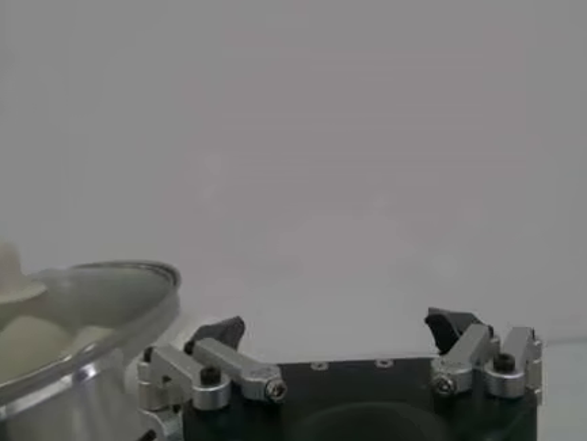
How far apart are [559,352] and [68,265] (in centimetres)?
70.0

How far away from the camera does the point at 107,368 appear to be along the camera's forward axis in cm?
25.6

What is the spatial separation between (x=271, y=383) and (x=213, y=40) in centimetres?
53.1

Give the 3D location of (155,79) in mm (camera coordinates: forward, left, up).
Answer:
(603, 185, 188)

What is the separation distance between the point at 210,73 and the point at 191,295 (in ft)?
1.025

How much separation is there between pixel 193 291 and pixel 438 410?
0.559m

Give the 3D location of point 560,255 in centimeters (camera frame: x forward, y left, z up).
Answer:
(57.8, -35.7, -4.7)

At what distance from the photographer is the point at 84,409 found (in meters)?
0.246

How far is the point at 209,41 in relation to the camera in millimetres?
583

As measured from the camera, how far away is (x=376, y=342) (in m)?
0.642

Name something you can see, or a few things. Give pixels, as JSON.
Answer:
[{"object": "baozi", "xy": [18, 350]}, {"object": "lid", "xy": [53, 307]}]

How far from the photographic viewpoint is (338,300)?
0.636 meters

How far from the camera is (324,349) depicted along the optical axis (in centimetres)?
65.7

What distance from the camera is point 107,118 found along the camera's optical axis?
62.1 centimetres

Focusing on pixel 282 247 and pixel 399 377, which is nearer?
pixel 399 377

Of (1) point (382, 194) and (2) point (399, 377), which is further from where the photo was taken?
(1) point (382, 194)

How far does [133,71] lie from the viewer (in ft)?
1.982

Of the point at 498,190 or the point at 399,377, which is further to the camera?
the point at 498,190
